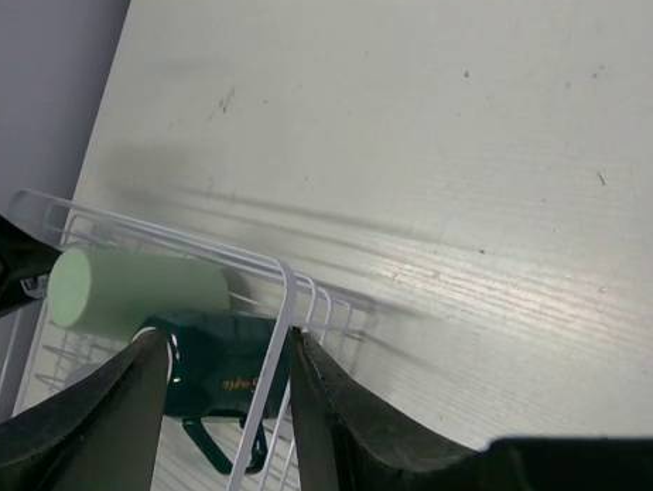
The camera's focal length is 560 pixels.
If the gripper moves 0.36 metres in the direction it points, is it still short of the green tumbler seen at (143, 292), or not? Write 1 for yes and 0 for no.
0

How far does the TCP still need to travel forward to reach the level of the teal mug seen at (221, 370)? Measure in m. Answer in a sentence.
In the pointing direction, the distance still to close between the jaws and the teal mug seen at (221, 370) is 0.101 metres.

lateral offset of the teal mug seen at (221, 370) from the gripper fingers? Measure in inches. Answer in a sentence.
I need to move sideways to line up with the teal mug seen at (221, 370), and the move is 0.5 inches to the left.

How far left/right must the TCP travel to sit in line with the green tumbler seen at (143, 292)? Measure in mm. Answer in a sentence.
Laterally, the green tumbler seen at (143, 292) lies away from the gripper tips by 73 millimetres to the left.

